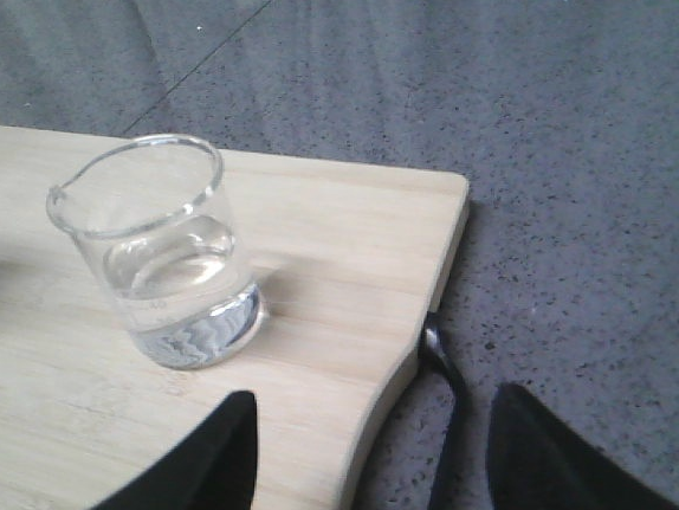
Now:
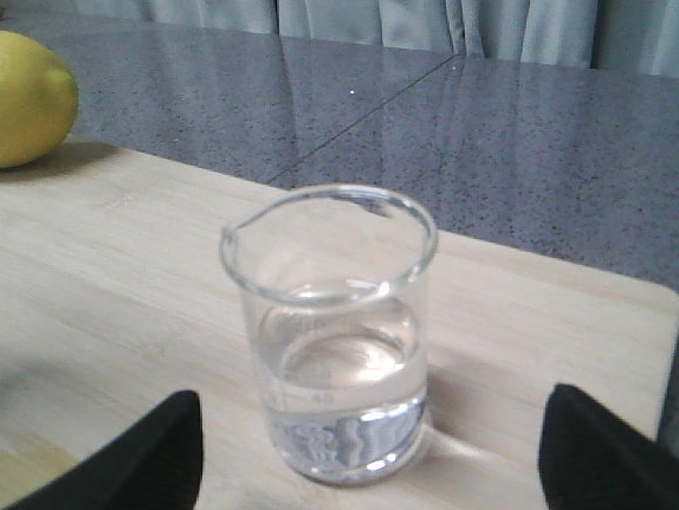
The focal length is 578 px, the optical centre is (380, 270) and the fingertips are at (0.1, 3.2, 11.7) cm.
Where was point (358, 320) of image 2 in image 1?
[186, 241]
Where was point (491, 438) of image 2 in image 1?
[312, 312]
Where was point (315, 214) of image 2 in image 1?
[127, 164]
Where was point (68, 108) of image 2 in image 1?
out of view
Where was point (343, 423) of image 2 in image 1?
[194, 322]
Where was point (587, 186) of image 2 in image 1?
[414, 93]
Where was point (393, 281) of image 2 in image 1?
[193, 202]
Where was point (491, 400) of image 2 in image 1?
[315, 285]
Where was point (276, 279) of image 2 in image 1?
[107, 222]
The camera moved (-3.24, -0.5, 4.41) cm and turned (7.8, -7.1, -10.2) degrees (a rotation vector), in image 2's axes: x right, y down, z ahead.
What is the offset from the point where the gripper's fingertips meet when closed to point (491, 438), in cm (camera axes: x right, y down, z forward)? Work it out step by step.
Same point in image 1: (312, 312)
Lens distortion: small
Without the rotation = (312, 312) rotated by (-7.8, 7.1, 10.2) degrees = (370, 385)
Parallax in x = 370 - 491 = -121 px
Pixels from centre = 370 - 380 = -10 px
Depth = (focal length · move right - pixels from centre · move ahead) / parallax = (578 · (-3.24) - (-10) · 4.41) / (-121) = (-1872.72 - (-44.1)) / (-121) = -1828.62 / (-121) = 15.1 cm
Right of the camera = (x - centre x) · depth / focal length = (491 - 380) · 15.1 / 578 = 2.9 cm
Down from the camera = (y - centre y) · depth / focal length = (438 - 270) · 15.1 / 578 = 4.4 cm
From the fingertips = (right, down, depth) - fingertips = (2.9, 4.4, 15.1) - (0.1, 3.2, 11.7) = (2.8, 1.2, 3.4) cm
Between the fingers? no
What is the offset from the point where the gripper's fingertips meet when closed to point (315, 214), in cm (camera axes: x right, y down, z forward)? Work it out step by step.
Same point in image 1: (127, 164)
Lens distortion: small
Without the rotation = (127, 164) rotated by (-7.8, 7.1, 10.2) degrees = (226, 212)
Parallax in x = 226 - 315 = -89 px
Pixels from centre = 226 - 380 = -154 px
Depth = (focal length · move right - pixels from centre · move ahead) / parallax = (578 · (-3.24) - (-154) · 4.41) / (-89) = (-1872.72 - (-679.14)) / (-89) = -1193.58 / (-89) = 13.4 cm
Right of the camera = (x - centre x) · depth / focal length = (315 - 380) · 13.4 / 578 = -1.5 cm
Down from the camera = (y - centre y) · depth / focal length = (214 - 270) · 13.4 / 578 = -1.3 cm
From the fingertips = (right, down, depth) - fingertips = (-1.5, -1.3, 13.4) - (0.1, 3.2, 11.7) = (-1.6, -4.5, 1.7) cm
Between the fingers? no
